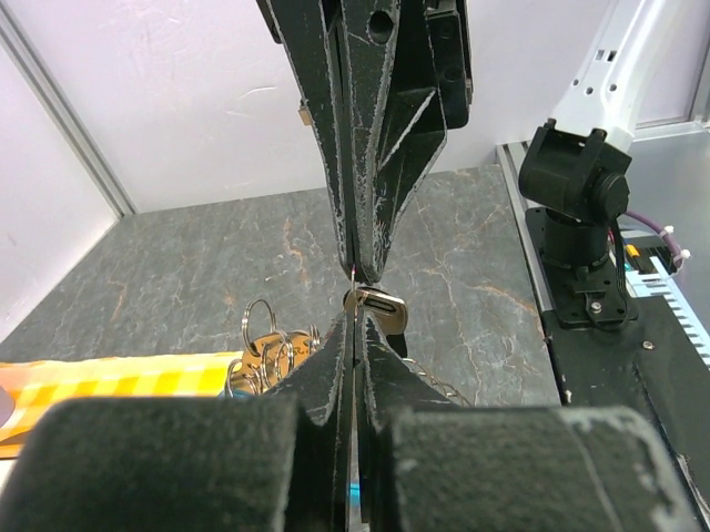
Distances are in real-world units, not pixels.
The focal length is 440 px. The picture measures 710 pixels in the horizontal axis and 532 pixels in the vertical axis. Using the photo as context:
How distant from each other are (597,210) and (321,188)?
1.515ft

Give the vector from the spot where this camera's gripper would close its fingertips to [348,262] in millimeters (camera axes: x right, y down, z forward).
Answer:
(-3, -20, 2)

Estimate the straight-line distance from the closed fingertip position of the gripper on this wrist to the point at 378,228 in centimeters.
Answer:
3.4

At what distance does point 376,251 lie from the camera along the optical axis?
15.3 cm

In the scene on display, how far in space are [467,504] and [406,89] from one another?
16.6 centimetres

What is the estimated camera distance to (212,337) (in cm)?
50.9

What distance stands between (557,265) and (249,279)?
14.95 inches

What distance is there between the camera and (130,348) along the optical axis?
52.7 centimetres

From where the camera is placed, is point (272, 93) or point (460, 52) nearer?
point (460, 52)

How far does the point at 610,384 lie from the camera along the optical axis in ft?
1.177

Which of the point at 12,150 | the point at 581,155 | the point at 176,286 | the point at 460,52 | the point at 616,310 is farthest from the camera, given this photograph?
the point at 12,150

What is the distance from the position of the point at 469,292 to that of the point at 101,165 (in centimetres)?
72.4

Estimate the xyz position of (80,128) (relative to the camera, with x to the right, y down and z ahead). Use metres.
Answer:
(-0.502, -0.249, 0.768)

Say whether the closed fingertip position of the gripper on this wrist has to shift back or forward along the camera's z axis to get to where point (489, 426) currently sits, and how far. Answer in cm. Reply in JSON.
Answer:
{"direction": "back", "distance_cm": 11.7}

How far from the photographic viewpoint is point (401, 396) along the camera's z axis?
80 millimetres

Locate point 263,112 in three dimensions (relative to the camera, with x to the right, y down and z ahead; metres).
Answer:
(-0.162, -0.256, 0.716)

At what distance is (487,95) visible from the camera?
0.674 m

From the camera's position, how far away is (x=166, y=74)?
27.33 inches

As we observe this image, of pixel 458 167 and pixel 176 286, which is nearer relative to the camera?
pixel 176 286

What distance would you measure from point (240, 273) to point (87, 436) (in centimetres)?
58.6

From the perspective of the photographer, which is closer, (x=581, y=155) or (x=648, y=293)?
(x=581, y=155)

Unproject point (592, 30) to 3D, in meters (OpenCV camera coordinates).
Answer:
(0.324, -0.331, 0.601)

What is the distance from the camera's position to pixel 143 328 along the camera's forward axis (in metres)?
0.550

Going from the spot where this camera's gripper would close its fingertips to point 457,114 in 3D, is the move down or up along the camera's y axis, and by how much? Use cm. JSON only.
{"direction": "up", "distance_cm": 8.4}

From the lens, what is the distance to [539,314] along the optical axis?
0.438 meters

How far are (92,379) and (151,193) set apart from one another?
0.462 m

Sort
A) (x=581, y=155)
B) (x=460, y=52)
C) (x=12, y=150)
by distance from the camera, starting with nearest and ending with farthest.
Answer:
(x=460, y=52) < (x=581, y=155) < (x=12, y=150)
